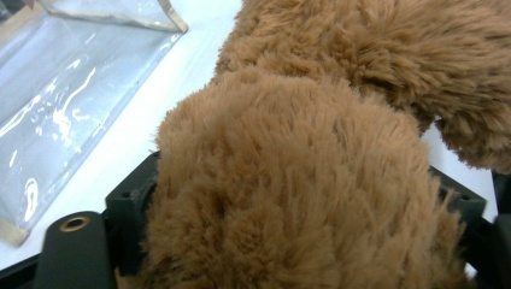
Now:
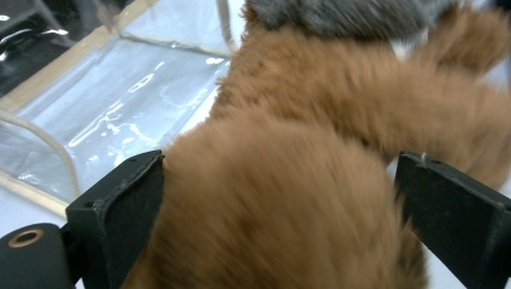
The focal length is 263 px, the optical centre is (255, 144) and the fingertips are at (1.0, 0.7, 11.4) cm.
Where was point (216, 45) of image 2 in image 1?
[155, 17]
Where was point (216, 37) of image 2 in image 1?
[153, 8]
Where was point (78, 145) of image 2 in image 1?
[3, 138]
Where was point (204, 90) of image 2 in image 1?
[144, 70]
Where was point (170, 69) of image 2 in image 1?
[106, 47]
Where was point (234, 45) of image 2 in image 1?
[176, 15]
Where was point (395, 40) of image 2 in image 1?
out of view
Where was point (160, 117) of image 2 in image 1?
[95, 104]
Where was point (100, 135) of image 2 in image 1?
[24, 130]
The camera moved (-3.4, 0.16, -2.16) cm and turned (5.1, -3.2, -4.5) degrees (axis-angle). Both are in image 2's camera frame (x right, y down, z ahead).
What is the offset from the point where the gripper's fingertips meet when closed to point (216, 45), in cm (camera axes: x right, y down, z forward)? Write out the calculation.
Same point in image 1: (155, 17)
Lens distortion: small
Corrected for the turn = (155, 17) rotated by (-5.1, 3.2, 4.5) degrees = (184, 40)
Shift in x = 184 − 216 = -32 px
Pixels from centre = 184 − 255 = -71 px
Depth = (focal length × move right − pixels from centre × move ahead) ÷ shift = (263 × (-3.4) − (-71) × (-2.16)) ÷ (-32) = (-894.2 − 153.36) ÷ (-32) = -1047.56 ÷ (-32) = 32.7 cm
Right of the camera ≈ -4.9 cm
Down from the camera ≈ -12.5 cm
Offset = (right, down, depth) − fingertips = (-4.9, -12.5, 32.7) − (1.0, 0.7, 11.4) = (-5.9, -13.2, 21.3) cm
Is that point where the fingertips would close? no
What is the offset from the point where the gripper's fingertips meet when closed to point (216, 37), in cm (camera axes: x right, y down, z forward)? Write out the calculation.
Same point in image 1: (153, 8)
Lens distortion: small
Corrected for the turn = (153, 8) rotated by (-5.1, 3.2, 4.5) degrees = (183, 32)
Shift in x = 183 − 216 = -33 px
Pixels from centre = 183 − 255 = -72 px
Depth = (focal length × move right − pixels from centre × move ahead) ÷ shift = (263 × (-3.4) − (-72) × (-2.16)) ÷ (-33) = (-894.2 − 155.52) ÷ (-33) = -1049.72 ÷ (-33) = 31.8 cm
Right of the camera = (x − centre x) × depth ÷ focal length = (216 − 255) × 31.8 ÷ 263 = -4.7 cm
Down from the camera = (y − centre y) × depth ÷ focal length = (37 − 144) × 31.8 ÷ 263 = -12.9 cm
Offset = (right, down, depth) − fingertips = (-4.7, -12.9, 31.8) − (1.0, 0.7, 11.4) = (-5.7, -13.6, 20.4) cm
Is that point where the fingertips would close? no
